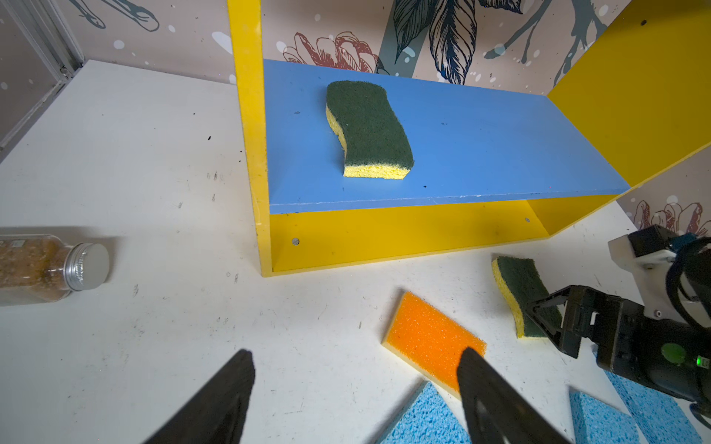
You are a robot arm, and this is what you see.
does the camera sit more than 600 mm from point [540, 274]
No.
Is it the case that point [410, 172] lies farther from the camera than point [62, 31]?
No.
Point [88, 390] and point [152, 140]: how much farther off is the second one, in mm? A rough figure will do. Digits only.
150
For this image, determine the depth of point [228, 315]. (Unit: mm) A rough figure will do. Digits only.
279
In this picture, how far from the camera is point [278, 115], in mm? A rough figure will do. Digits only.
254
Estimate how far point [228, 315] lies from point [62, 31] in the physical scene. (Unit: mm) A rough figure will do. Digits only.
535
